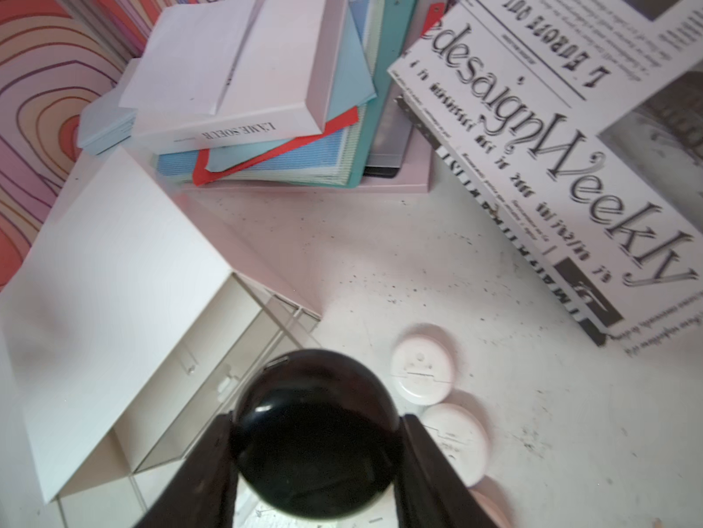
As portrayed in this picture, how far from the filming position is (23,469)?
0.321 metres

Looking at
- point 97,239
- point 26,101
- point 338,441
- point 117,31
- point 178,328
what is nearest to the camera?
point 338,441

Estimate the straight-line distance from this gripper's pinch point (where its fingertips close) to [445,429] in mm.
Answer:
157

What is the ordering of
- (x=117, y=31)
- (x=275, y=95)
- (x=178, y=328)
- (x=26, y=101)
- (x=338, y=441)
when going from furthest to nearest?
(x=117, y=31) > (x=26, y=101) > (x=275, y=95) > (x=178, y=328) > (x=338, y=441)

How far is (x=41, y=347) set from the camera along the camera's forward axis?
17.7 centimetres

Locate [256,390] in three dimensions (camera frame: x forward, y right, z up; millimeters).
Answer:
(80, -27, -32)

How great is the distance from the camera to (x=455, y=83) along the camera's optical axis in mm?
241

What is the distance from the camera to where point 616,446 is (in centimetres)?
21.4

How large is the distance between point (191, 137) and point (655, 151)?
414 mm

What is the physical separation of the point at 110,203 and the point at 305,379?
220 mm

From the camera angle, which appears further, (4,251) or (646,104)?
(4,251)

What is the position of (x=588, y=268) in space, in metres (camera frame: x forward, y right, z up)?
(0.205, 0.149, -0.003)

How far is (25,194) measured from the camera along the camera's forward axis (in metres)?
0.457

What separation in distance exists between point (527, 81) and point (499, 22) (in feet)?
0.166

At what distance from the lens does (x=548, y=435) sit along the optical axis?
0.732ft

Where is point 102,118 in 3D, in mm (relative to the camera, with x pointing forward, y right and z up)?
(449, -415, 226)

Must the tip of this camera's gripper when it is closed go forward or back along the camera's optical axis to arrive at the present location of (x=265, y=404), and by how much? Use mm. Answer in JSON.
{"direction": "back", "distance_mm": 18}

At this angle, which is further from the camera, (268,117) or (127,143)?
(127,143)

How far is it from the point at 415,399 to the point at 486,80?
23.2 centimetres

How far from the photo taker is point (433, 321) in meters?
0.263

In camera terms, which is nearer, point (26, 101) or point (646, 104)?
point (646, 104)

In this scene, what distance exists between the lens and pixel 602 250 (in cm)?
20.4

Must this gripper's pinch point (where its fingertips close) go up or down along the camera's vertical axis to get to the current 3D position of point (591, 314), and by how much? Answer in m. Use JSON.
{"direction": "up", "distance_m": 0.021}

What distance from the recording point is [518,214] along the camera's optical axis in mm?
220

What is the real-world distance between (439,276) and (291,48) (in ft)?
0.836

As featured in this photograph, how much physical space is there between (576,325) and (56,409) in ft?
1.161

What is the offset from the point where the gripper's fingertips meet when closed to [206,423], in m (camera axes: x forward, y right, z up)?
(0.140, -0.112, -0.073)
